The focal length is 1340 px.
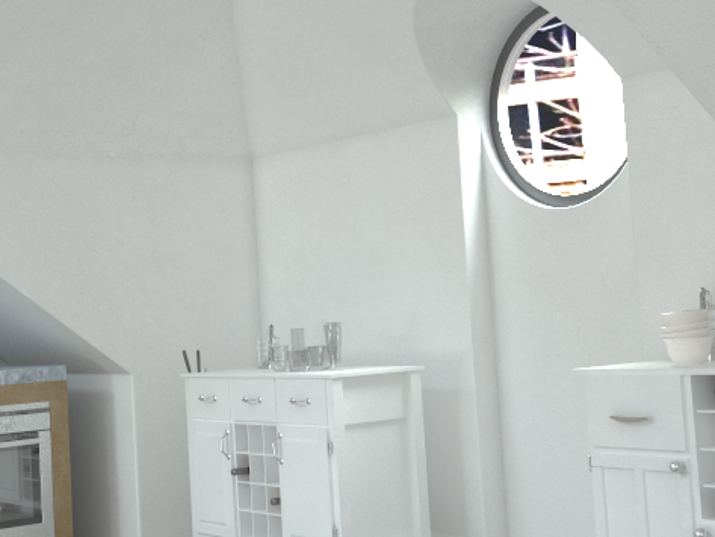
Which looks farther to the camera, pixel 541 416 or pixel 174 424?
pixel 174 424

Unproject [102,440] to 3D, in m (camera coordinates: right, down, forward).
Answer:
(-1.16, 0.78, 6.05)

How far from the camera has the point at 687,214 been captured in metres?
4.48

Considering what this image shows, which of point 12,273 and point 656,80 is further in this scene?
point 12,273

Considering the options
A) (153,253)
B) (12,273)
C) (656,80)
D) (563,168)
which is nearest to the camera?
(656,80)

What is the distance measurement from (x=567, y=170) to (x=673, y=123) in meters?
37.8

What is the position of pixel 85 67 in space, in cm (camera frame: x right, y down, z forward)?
(-111, -82, 540)

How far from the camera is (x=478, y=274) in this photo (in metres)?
5.30

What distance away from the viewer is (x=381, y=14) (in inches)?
197

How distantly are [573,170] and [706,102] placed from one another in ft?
130

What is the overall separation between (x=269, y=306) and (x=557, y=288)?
1645 millimetres

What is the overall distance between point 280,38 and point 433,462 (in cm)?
182

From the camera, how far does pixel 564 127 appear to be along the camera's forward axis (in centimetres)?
4185

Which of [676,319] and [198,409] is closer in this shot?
[676,319]

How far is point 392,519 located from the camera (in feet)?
16.7

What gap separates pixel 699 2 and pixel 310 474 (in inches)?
116

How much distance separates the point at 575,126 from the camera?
41738mm

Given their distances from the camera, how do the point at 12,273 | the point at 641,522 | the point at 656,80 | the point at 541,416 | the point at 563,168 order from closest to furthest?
the point at 641,522, the point at 656,80, the point at 541,416, the point at 12,273, the point at 563,168

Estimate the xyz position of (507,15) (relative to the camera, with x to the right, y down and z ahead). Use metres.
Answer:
(0.58, -0.98, 5.18)

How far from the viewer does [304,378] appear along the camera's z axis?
5.01 metres

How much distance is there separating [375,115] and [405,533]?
169 centimetres

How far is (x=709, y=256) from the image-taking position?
14.5 feet

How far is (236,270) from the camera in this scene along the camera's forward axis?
6.23m
